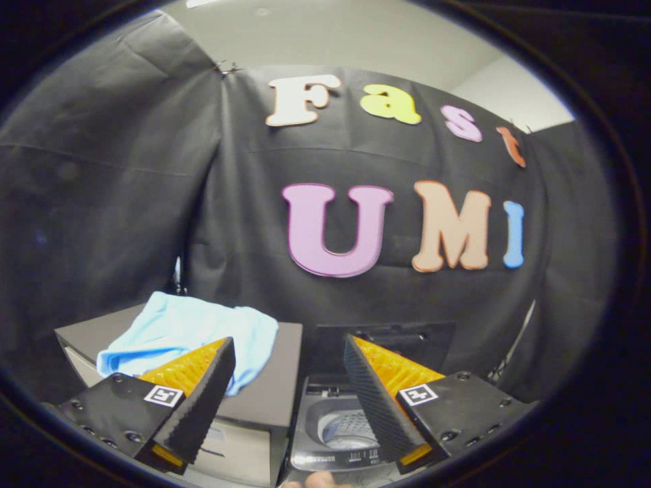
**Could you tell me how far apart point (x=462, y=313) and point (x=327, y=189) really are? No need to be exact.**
647 mm

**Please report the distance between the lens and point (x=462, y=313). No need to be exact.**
626 mm

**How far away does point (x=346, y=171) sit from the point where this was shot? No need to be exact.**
630 mm

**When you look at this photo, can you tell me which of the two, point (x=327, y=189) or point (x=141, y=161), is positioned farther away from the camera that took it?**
Point (x=327, y=189)

